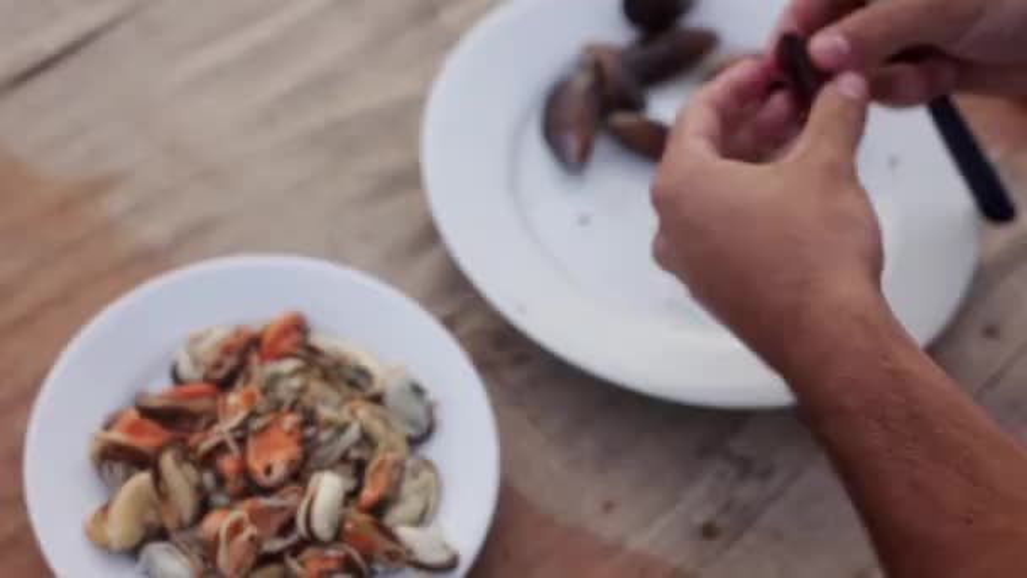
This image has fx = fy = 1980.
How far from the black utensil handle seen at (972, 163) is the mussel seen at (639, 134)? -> 17.0 centimeters.
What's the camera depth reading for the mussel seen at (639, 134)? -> 102.8 centimeters.
